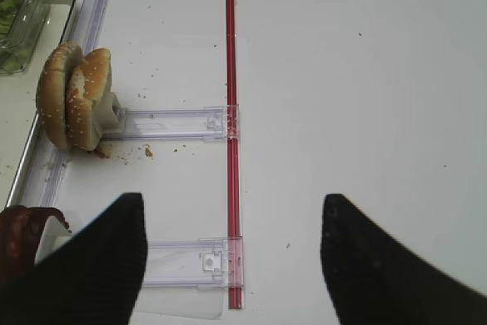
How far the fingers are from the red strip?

221 millimeters

